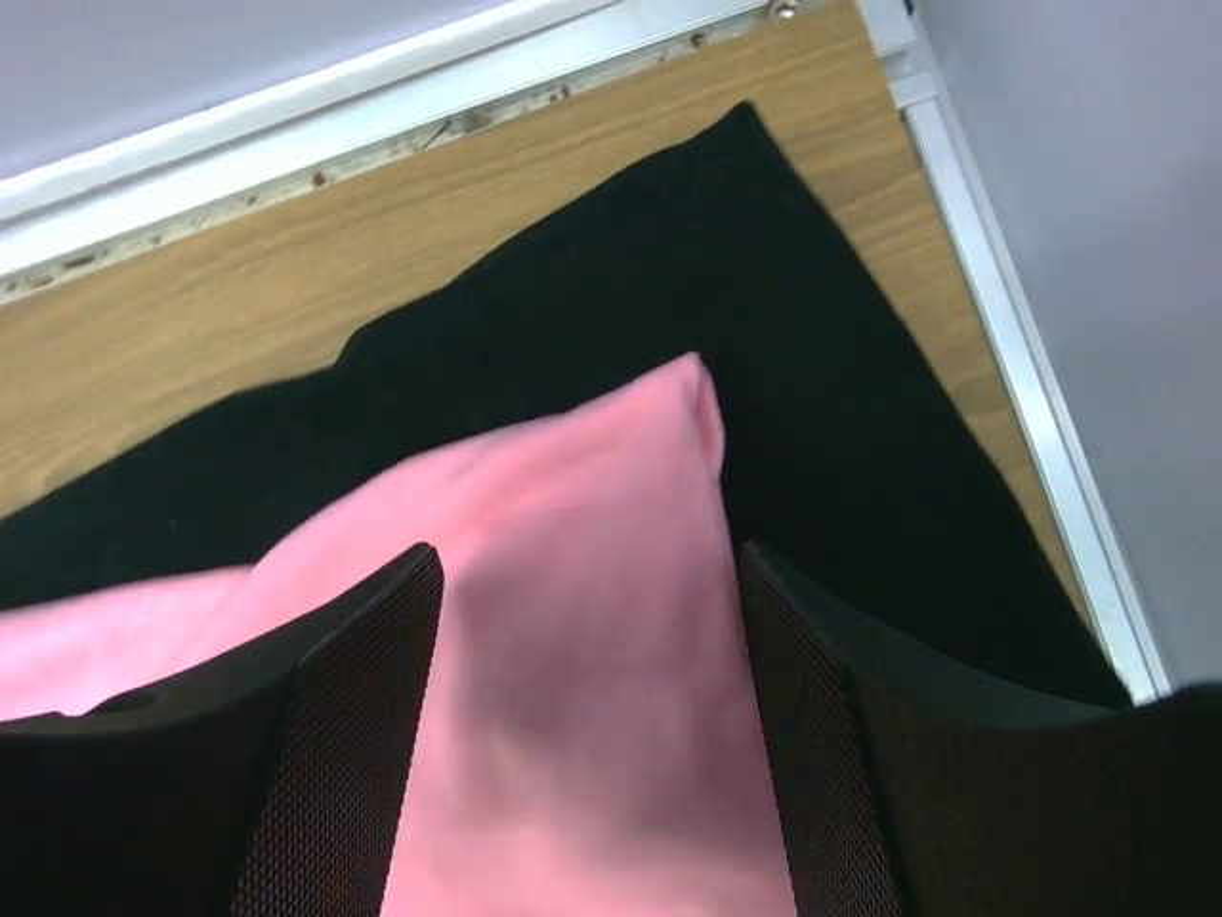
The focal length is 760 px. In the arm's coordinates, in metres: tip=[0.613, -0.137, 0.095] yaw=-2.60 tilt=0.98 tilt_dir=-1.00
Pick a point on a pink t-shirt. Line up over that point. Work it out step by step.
Pink t-shirt: at (587, 782)
Going straight down, the gripper lands at: (590, 561)
Offset right in the image ≈ -0.001 m
Offset up in the image ≈ -0.043 m
Image right, in the arm's axes = (cos(yaw), sin(yaw)) = (cos(-2.60), sin(-2.60)) = (-0.857, -0.516)
Image up, in the arm's axes = (-sin(yaw), cos(yaw)) = (0.516, -0.857)
Move = offset right * image right + offset up * image up = -0.001 * (-0.857, -0.516) + (-0.043) * (0.516, -0.857) = (-0.021, 0.037) m
Target = tip + move = (0.613, -0.137) + (-0.021, 0.037) = (0.592, -0.100) m
Length of the move = sqrt((-0.021)^2 + 0.037^2) = 0.043 m
Lined up to begin with (within 0.02 m)? 0.043 >= 0.02, so no
